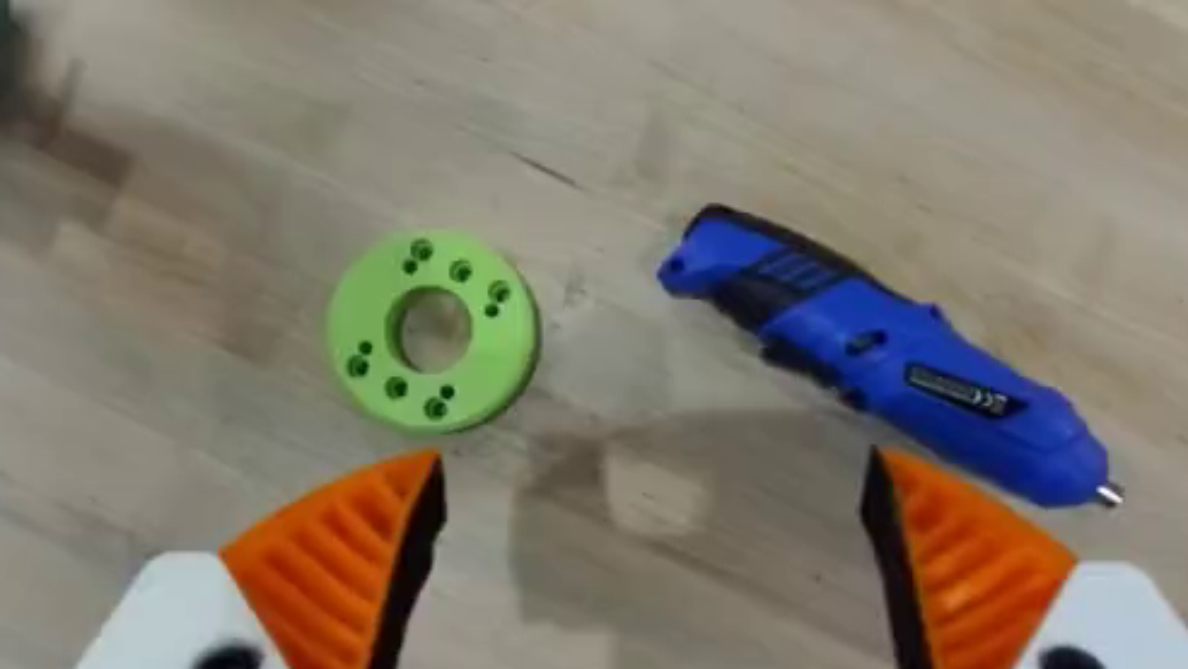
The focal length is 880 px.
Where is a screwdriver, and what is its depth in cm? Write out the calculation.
Location: (889, 361)
Edges: (873, 414), (933, 304)
Size in the image = sqrt((933 - 873)^2 + (414 - 304)^2) = 125 px
Actual size ≈ 4.5 cm
Depth = focal length * actual size / size in the image = 880 * 4.5 / 125 = 31.7 cm
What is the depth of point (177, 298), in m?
0.385
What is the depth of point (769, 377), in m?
0.371
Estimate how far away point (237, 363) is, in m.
0.384
